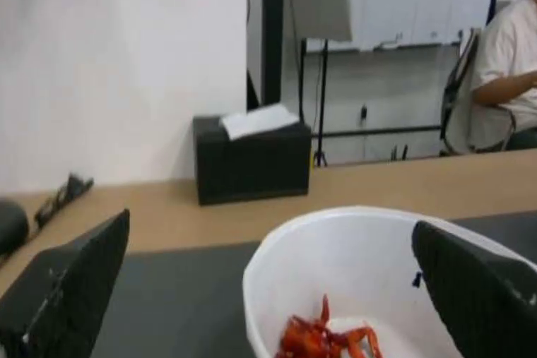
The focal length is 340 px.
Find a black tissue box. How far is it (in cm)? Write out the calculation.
Pixel: (258, 166)
Edge pixels: (195, 160), (310, 160)
Apparent span = 310 − 195 = 115 px
Physical span ≈ 20.6 cm
Depth = focal length × physical span ÷ apparent span = 340 × 20.6 ÷ 115 = 60.9 cm
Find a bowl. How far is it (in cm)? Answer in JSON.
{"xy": [350, 254], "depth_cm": 34.7}
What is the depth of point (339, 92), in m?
3.095
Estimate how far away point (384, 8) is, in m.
2.735
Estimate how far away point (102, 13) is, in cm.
61.0
